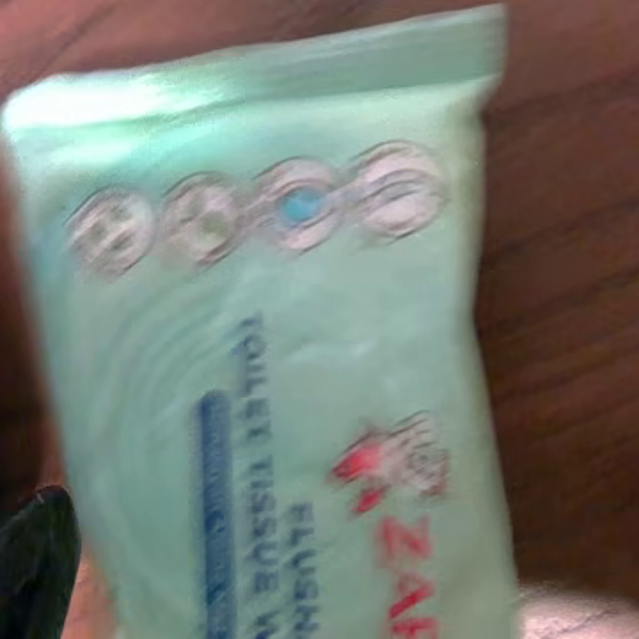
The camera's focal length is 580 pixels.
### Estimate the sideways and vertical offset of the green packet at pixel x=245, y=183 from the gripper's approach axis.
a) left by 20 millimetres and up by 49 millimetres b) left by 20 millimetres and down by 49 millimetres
a

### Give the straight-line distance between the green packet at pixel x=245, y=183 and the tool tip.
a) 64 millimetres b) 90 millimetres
a

